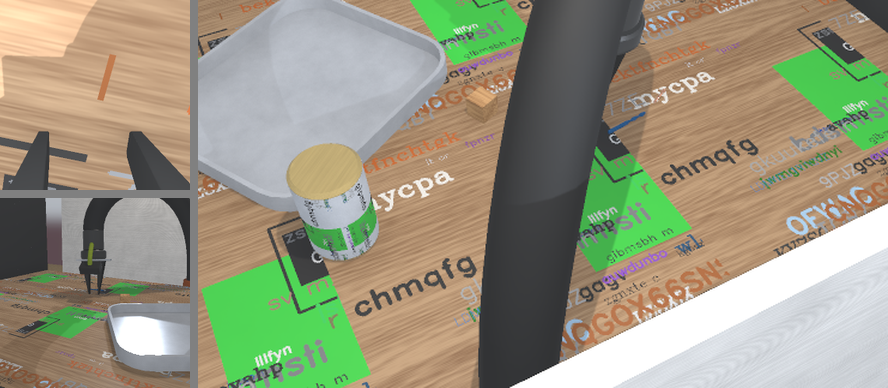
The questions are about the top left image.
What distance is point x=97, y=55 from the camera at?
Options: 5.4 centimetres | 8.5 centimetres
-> 8.5 centimetres
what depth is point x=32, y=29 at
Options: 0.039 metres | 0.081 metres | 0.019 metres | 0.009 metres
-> 0.081 metres
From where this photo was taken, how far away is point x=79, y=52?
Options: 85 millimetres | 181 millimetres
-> 85 millimetres
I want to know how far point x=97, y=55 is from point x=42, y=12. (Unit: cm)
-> 2.1 centimetres
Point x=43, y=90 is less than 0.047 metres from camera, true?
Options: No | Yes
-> No
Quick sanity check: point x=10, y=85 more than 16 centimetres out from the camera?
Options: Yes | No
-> No
